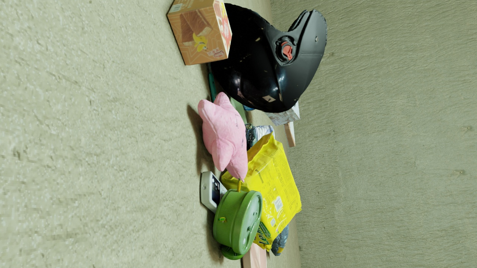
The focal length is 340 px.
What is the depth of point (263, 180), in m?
0.739
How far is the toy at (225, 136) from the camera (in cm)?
65.8
